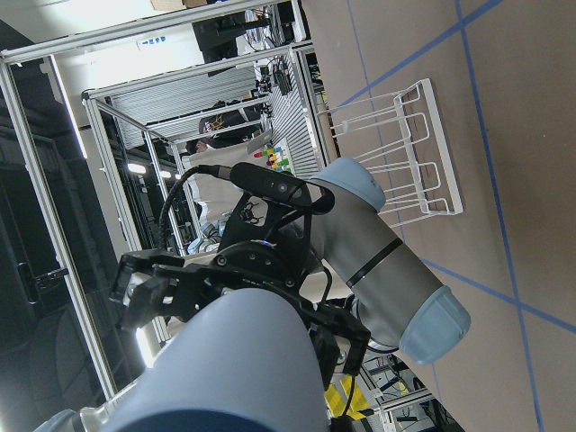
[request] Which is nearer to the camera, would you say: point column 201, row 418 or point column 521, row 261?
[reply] point column 201, row 418
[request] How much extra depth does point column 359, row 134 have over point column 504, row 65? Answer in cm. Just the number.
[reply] 60.8
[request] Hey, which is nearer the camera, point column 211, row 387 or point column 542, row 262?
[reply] point column 211, row 387
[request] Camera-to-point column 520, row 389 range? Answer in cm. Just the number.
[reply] 65.6
